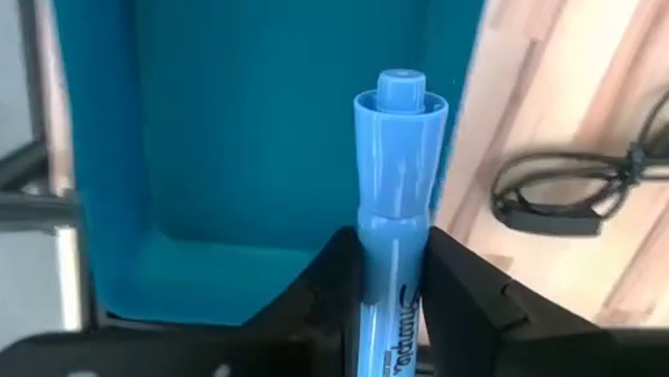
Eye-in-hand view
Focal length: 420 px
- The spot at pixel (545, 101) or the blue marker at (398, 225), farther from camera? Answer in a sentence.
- When the spot at pixel (545, 101) and the blue marker at (398, 225) are compared by camera distance, the farther is the spot at pixel (545, 101).
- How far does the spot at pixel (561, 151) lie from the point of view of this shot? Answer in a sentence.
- In this image, the depth of the spot at pixel (561, 151) is roughly 28.0 cm.
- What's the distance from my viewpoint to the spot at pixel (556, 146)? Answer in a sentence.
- Relative to the camera, the spot at pixel (556, 146) sits at a depth of 27.9 cm.
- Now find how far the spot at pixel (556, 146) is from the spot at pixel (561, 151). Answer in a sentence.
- The 3D distance between the spot at pixel (561, 151) and the spot at pixel (556, 146) comes to 0.6 cm.
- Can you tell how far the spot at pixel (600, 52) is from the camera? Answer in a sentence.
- The distance from the camera to the spot at pixel (600, 52) is 25.0 cm.
